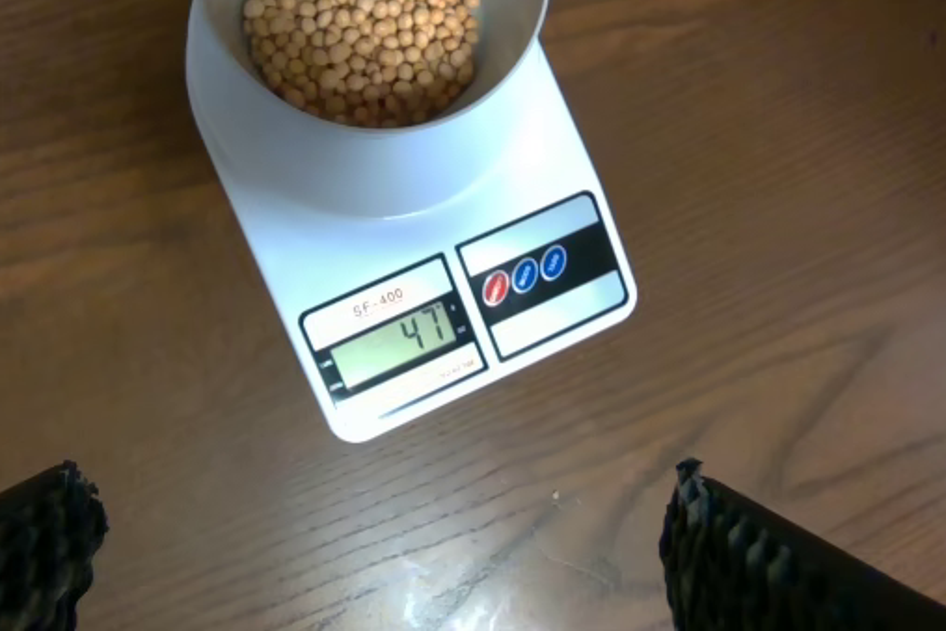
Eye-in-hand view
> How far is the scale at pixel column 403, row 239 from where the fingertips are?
Close to 17 cm.
